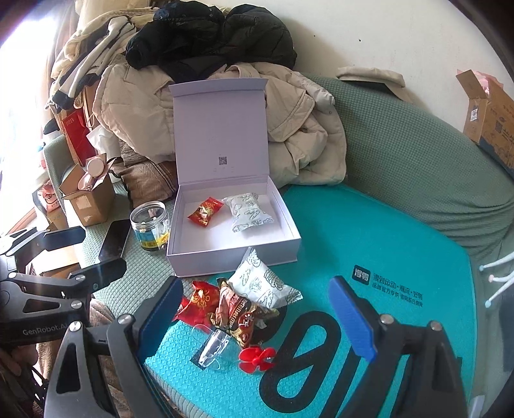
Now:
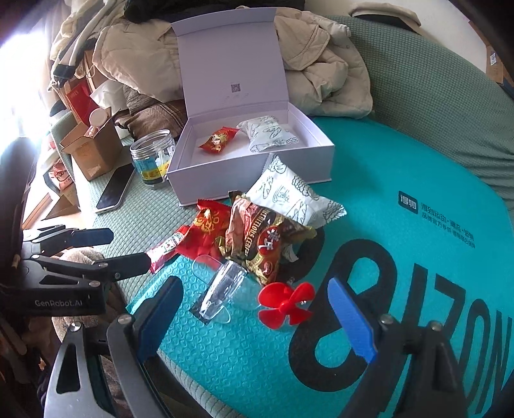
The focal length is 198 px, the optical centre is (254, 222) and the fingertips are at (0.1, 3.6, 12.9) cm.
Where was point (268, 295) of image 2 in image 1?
[245, 354]
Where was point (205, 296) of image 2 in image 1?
[202, 352]
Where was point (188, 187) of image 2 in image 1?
[183, 266]
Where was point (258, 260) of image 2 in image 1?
[238, 332]
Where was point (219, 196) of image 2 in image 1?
[208, 273]
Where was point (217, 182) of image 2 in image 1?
[206, 264]
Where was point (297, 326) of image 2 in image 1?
[265, 371]
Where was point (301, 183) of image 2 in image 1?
[270, 276]
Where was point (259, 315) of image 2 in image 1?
[239, 365]
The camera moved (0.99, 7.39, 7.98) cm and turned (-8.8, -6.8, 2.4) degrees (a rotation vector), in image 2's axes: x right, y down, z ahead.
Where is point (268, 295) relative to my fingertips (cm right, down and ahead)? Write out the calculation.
Same point in image 1: (245, 354)
Lens distortion: too large to triangulate
Depth by eye ≈ 15.1 cm
Right of the camera ≈ 1.1 cm
Down from the camera ≈ 5.8 cm
From the fingertips = (right, down, depth) − fingertips = (1.1, 5.8, 15.1) − (0.1, 3.6, 12.9) = (1.0, 2.2, 2.2) cm
Between the fingers? no
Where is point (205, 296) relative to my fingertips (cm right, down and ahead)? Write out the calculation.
Same point in image 1: (202, 352)
Lens distortion: too large to triangulate
Depth by eye ≈ 17.4 cm
Right of the camera ≈ -4.6 cm
Down from the camera ≈ 7.0 cm
From the fingertips = (right, down, depth) − fingertips = (-4.6, 7.0, 17.4) − (0.1, 3.6, 12.9) = (-4.7, 3.4, 4.5) cm
Between the fingers? no
